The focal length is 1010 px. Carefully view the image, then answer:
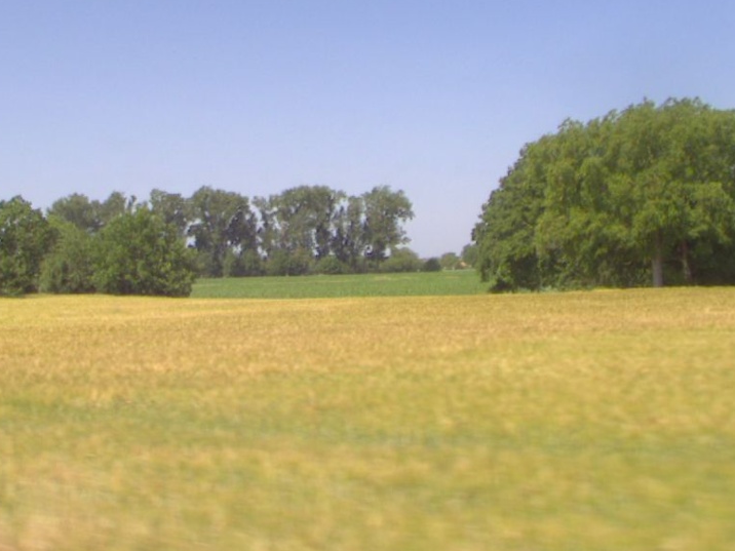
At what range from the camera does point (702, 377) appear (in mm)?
18019

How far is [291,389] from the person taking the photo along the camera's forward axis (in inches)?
704

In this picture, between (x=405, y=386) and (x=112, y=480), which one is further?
(x=405, y=386)

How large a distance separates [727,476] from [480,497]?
2299 millimetres

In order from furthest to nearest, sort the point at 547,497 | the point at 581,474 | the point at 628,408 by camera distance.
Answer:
1. the point at 628,408
2. the point at 581,474
3. the point at 547,497

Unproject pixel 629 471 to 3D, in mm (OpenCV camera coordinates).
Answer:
(2372, 1740, 9706)

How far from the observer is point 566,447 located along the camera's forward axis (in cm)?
1177

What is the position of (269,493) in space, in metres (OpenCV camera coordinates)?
(-0.86, 1.81, 8.65)

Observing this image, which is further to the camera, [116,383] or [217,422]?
[116,383]

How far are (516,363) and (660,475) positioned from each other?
11.3m

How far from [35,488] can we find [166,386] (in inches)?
335

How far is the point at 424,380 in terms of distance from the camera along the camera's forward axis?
18357 mm

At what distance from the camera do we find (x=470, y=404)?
14.2m

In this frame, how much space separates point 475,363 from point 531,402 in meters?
6.97

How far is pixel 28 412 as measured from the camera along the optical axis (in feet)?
49.9

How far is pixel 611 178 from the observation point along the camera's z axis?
271ft

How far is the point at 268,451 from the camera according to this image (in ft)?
33.9

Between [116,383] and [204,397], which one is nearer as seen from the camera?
[204,397]

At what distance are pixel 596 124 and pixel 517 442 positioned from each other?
74.2 m

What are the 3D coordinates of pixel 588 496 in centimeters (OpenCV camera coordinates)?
(175, 173, 850)

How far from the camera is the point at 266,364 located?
2046 cm

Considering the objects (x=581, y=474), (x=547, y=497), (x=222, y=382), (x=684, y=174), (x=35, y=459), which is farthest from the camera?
(x=684, y=174)

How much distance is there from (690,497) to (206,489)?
3.93m
